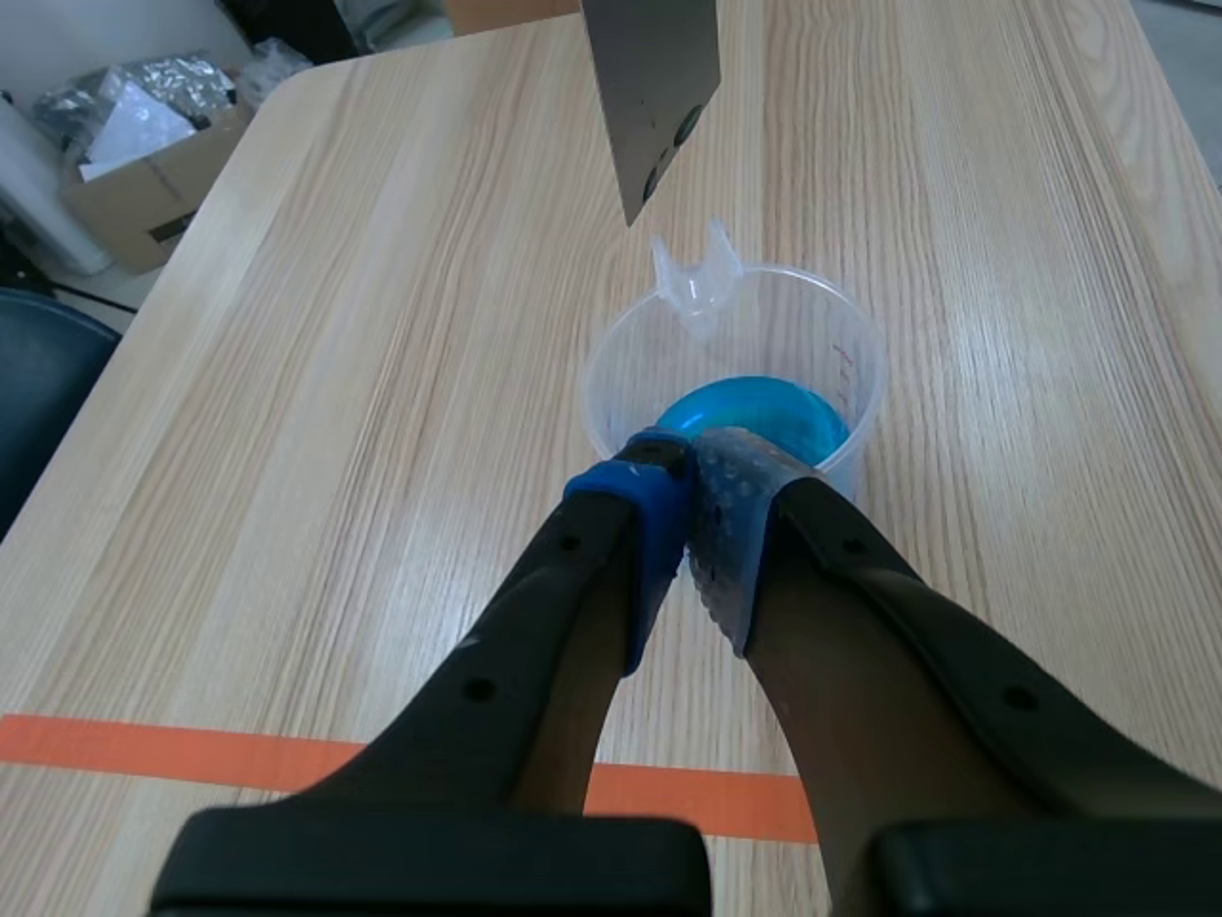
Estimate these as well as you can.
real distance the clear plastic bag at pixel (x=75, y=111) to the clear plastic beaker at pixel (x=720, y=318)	250 centimeters.
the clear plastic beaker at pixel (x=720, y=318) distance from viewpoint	27 centimeters.
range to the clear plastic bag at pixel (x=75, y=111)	203 centimeters.
